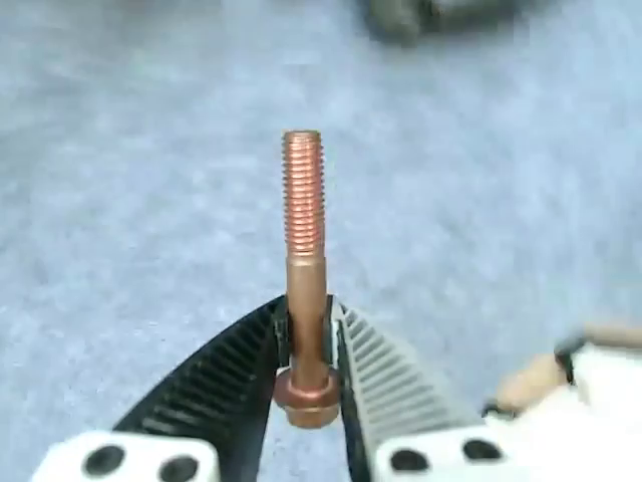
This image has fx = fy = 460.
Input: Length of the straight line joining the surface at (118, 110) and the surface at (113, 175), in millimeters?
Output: 22 mm
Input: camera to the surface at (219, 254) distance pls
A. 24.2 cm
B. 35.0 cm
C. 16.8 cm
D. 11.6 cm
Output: C
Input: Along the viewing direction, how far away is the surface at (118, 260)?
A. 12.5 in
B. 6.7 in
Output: B
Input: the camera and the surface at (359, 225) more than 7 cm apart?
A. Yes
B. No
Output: A
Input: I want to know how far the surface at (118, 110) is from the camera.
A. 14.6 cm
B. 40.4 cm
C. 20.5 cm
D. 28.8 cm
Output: A
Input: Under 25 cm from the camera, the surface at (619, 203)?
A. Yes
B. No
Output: A
